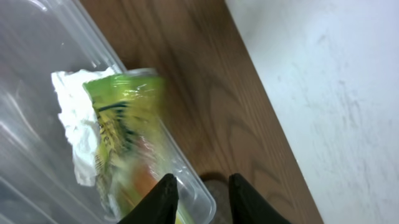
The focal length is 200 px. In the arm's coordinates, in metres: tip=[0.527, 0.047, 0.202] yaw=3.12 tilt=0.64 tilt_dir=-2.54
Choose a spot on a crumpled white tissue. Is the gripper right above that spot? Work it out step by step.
Crumpled white tissue: at (72, 118)
Where the gripper would land: (119, 123)
Gap right in the image ≈ -0.053 m
Gap up in the image ≈ 0.013 m
Image right, in the arm's axes = (cos(yaw), sin(yaw)) = (cos(3.12), sin(3.12)) = (-1.000, 0.022)
Image up, in the arm's axes = (-sin(yaw), cos(yaw)) = (-0.022, -1.000)
Move = gap right · image right + gap up · image up = -0.053 · (-1.000, 0.022) + 0.013 · (-0.022, -1.000) = (0.053, -0.014) m
New position = tip + move = (0.527, 0.047) + (0.053, -0.014) = (0.580, 0.033) m
Length of the move = √(0.053² + (-0.014)²) = 0.055 m
Lined up (within 0.02 m)? 0.055 ≥ 0.02, so no
